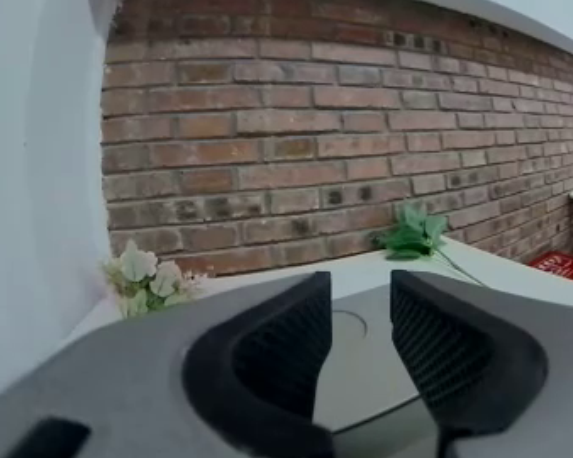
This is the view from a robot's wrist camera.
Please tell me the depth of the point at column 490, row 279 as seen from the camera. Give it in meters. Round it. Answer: 0.38
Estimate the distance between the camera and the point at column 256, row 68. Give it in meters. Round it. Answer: 0.50
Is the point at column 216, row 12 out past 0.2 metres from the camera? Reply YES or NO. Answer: YES.
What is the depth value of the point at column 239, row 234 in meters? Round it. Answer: 0.58
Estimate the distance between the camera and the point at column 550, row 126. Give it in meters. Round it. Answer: 0.62
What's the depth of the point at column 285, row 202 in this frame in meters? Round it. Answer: 0.57
